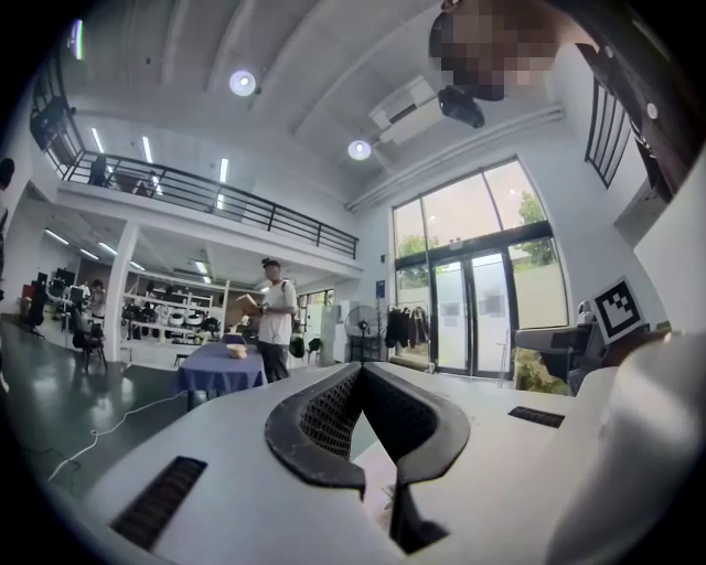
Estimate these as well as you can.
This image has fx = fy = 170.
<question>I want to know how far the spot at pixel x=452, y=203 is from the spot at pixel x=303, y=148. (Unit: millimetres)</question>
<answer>I get 4289 mm.</answer>
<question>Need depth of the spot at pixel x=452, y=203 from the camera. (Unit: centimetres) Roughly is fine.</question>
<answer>I'd estimate 339 cm.</answer>
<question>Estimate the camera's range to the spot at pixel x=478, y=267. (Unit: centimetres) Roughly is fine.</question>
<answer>I'd estimate 283 cm.</answer>
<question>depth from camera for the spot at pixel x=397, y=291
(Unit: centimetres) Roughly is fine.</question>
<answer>About 410 cm.</answer>
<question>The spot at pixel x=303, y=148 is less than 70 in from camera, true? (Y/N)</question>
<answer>N.</answer>
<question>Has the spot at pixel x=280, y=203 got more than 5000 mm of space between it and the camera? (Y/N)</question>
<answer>N.</answer>
